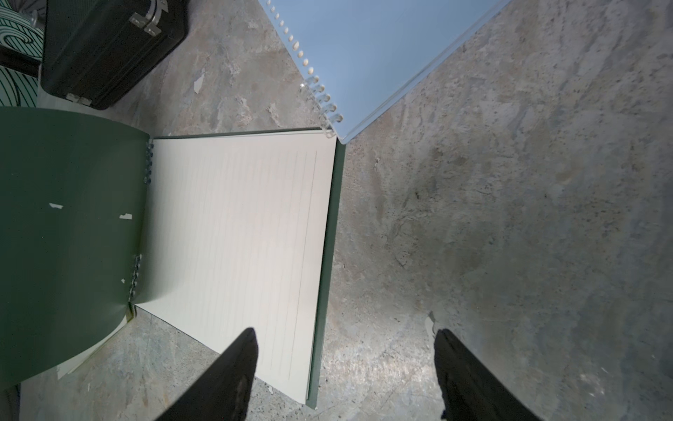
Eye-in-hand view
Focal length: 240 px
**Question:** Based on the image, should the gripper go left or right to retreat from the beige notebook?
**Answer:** right

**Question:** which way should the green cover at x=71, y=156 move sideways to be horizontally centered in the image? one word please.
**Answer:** right

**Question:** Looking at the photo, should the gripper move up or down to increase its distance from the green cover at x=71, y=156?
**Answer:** down

